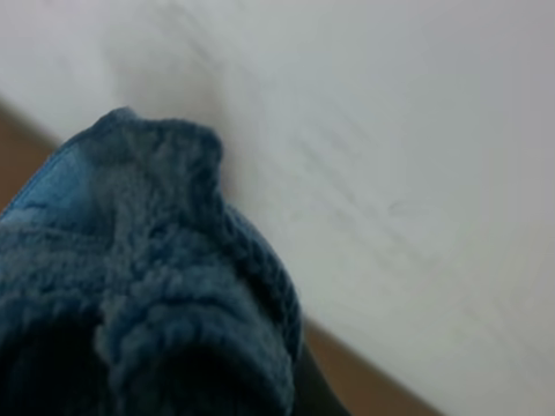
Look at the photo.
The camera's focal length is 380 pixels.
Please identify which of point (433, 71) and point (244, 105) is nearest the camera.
Point (433, 71)

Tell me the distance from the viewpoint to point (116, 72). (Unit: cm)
Around 26.5 centimeters

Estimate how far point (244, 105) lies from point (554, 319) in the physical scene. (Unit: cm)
Around 30.4 centimeters

